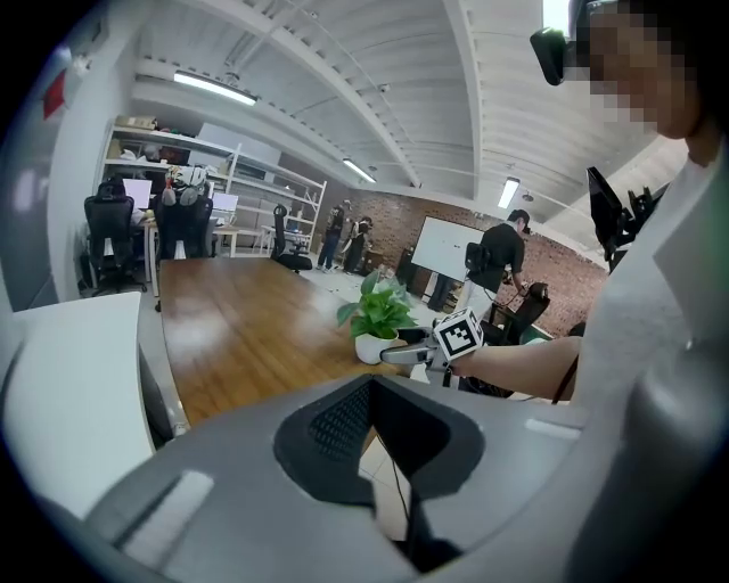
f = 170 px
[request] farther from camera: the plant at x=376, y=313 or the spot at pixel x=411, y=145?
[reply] The farther one is the spot at pixel x=411, y=145.
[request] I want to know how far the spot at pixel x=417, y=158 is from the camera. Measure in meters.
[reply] 2.958 meters.
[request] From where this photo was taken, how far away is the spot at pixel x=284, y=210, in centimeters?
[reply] Close to 202.5 centimeters.
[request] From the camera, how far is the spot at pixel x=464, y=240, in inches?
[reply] Roughly 101.0 inches from the viewpoint.
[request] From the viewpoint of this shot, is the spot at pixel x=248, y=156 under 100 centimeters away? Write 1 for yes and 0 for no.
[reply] 0
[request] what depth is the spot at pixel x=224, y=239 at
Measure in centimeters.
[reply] The spot at pixel x=224, y=239 sits about 306.8 centimeters away.
